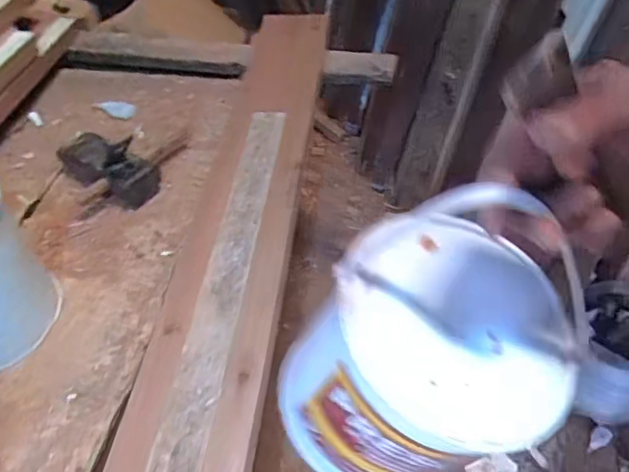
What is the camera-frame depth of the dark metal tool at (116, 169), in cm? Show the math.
Opposite edges: (61, 146), (155, 194)
Actual size across the view ≈ 17.1 cm
Apparent size = √((155 − 61)² + (194 − 146)²) = 106 px
Focal length ≈ 530 px
Distance from the camera = focal length × actual size / apparent size = 530 × 17.1 / 106 = 85.5 cm
